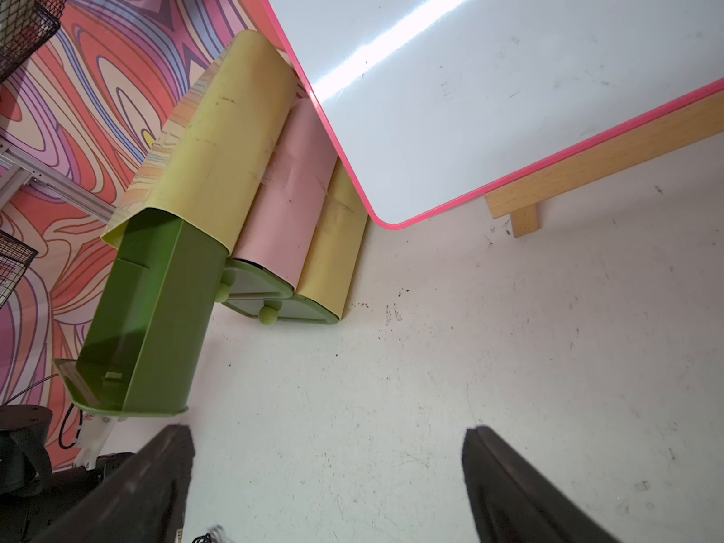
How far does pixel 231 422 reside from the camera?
39.2 cm

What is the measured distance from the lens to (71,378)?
0.219 metres

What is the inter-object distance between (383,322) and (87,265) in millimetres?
774

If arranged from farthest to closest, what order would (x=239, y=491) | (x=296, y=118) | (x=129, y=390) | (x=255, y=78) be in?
1. (x=239, y=491)
2. (x=296, y=118)
3. (x=255, y=78)
4. (x=129, y=390)

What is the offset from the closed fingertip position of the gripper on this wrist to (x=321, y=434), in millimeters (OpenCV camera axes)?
(-33, 105, 214)

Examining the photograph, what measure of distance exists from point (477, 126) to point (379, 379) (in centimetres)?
22.4

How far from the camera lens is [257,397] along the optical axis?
38.8 cm

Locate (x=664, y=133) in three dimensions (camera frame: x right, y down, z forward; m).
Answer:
(0.187, -0.080, 0.210)

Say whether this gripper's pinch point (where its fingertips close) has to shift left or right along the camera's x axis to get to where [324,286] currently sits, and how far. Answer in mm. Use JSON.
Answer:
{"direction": "left", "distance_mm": 33}

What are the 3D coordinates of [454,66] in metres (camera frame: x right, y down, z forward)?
(0.067, -0.143, 0.235)

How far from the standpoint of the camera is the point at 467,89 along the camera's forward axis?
23.9cm

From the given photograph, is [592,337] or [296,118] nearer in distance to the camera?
[592,337]

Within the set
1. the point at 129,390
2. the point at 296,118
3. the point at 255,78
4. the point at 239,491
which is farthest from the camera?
the point at 239,491

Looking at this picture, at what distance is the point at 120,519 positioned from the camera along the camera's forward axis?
60mm

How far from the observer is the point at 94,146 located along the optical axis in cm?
57.2

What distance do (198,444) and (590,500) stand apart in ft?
1.438

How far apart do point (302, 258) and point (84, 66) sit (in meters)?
0.502

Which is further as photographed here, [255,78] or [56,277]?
[56,277]

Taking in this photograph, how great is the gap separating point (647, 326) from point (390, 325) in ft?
0.620

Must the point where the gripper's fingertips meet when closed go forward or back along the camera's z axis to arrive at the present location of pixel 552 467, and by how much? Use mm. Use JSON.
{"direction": "forward", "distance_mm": 110}

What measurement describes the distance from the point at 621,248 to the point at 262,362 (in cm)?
39.4

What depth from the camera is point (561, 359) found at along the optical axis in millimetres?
229

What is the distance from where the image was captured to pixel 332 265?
1.100 feet

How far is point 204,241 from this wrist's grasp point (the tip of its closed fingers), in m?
0.189

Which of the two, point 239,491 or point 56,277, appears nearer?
point 239,491

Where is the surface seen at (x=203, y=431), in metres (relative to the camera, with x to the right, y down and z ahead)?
(-0.229, 0.214, 0.417)

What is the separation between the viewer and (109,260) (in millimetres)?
715
